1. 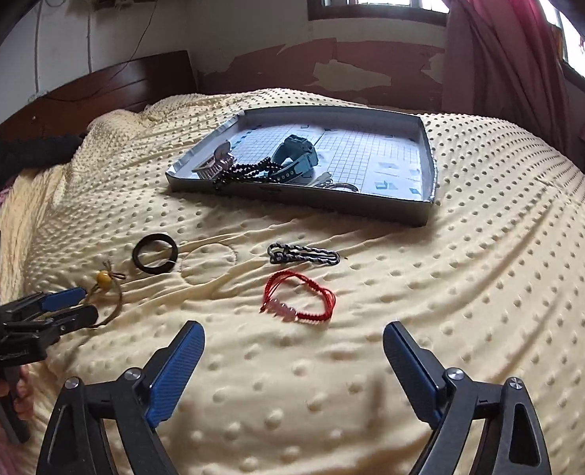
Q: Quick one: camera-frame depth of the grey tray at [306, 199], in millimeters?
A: 241 mm
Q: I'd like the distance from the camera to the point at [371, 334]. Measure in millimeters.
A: 126 mm
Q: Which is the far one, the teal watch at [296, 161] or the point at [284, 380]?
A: the teal watch at [296, 161]
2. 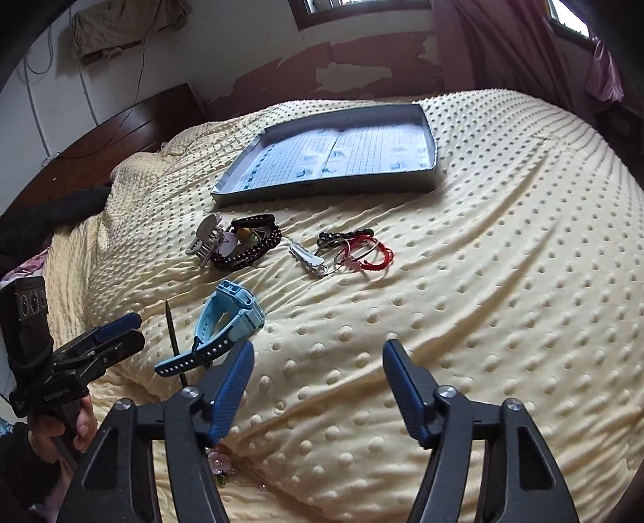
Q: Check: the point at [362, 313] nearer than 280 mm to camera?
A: yes
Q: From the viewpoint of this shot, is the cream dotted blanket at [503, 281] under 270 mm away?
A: yes
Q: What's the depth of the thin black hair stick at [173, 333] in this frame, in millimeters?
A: 190 mm
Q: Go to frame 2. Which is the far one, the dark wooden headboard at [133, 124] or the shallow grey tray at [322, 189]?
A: the dark wooden headboard
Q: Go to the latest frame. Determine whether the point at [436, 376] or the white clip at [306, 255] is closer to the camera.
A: the point at [436, 376]
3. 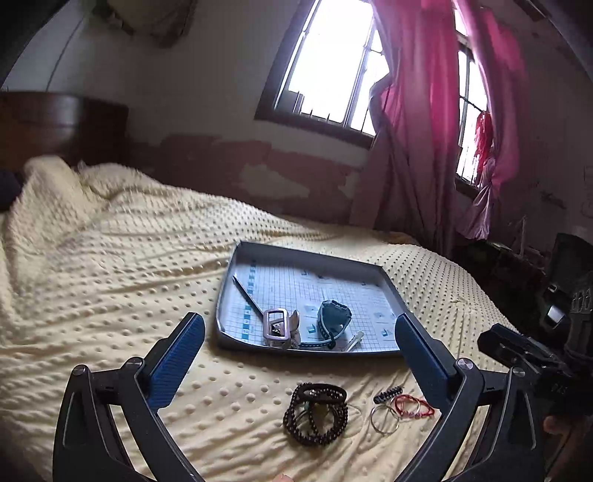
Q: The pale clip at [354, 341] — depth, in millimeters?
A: 352 mm
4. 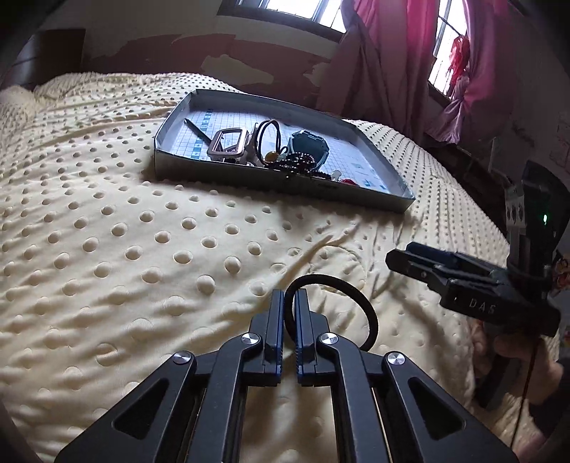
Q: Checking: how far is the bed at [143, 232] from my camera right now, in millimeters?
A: 115 mm
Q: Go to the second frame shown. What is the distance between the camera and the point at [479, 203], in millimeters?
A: 210 mm
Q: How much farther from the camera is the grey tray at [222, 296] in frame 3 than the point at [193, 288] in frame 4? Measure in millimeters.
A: 231 mm
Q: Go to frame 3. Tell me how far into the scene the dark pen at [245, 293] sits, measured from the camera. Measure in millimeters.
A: 383 mm
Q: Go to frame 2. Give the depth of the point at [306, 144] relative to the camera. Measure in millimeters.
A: 419 mm
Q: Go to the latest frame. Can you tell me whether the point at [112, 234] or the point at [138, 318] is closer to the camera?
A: the point at [138, 318]
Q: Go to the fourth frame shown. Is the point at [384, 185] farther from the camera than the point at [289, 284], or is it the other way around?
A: the point at [384, 185]
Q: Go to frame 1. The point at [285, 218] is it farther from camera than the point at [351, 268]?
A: yes
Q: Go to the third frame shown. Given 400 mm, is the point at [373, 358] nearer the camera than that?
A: yes
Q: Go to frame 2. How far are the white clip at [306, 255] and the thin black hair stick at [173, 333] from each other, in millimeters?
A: 148 mm
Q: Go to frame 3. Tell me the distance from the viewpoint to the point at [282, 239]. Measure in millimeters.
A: 687 mm
